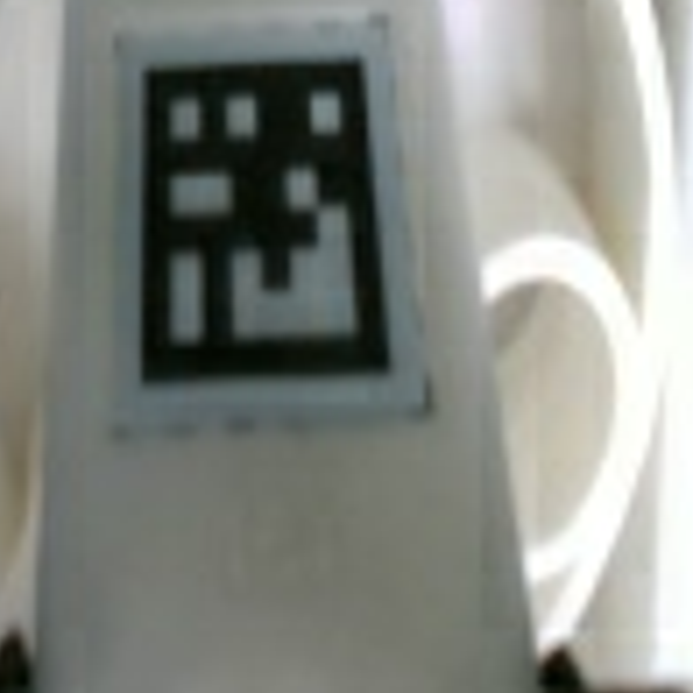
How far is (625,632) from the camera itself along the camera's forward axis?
180 mm

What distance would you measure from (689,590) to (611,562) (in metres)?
0.011

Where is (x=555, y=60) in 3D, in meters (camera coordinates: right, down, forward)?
(0.028, -0.022, 0.156)

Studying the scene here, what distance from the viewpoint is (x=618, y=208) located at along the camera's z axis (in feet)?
0.516

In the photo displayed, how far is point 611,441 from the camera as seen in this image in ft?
0.511

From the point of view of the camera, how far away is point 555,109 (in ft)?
0.517

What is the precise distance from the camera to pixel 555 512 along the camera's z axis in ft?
0.483

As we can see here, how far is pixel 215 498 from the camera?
7.8 cm

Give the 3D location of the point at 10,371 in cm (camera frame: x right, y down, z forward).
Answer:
(-4.7, 0.2, 15.3)

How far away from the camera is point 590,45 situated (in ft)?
0.508

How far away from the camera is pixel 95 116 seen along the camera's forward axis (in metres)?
0.088

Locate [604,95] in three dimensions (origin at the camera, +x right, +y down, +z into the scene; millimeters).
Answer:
(35, -19, 155)

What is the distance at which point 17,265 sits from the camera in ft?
0.493
